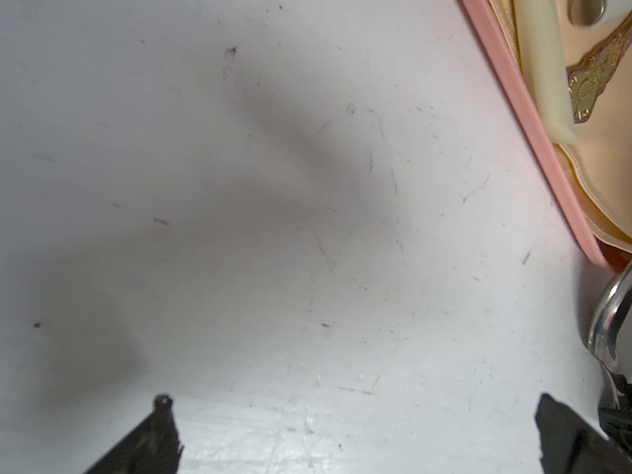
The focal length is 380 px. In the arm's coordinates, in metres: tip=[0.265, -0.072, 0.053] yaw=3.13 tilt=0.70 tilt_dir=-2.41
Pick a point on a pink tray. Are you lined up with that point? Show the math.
Pink tray: at (487, 24)
Where the gripper would land if lowered vertically: (294, 360)
Gap right in the picture ≈ 0.082 m
Gap up in the picture ≈ 0.120 m
Picture right, in the arm's axes = (cos(yaw), sin(yaw)) = (cos(3.13), sin(3.13)) = (-1.000, 0.012)
Picture up, in the arm's axes = (-sin(yaw), cos(yaw)) = (-0.012, -1.000)
Move = gap right * picture right + gap up * picture up = 0.082 * (-1.000, 0.012) + 0.120 * (-0.012, -1.000) = (-0.083, -0.119) m
Target = tip + move = (0.265, -0.072) + (-0.083, -0.119) = (0.182, -0.191) m
Length of the move = sqrt((-0.083)^2 + (-0.119)^2) = 0.145 m
Lined up (within 0.02 m)? 0.145 >= 0.02, so no
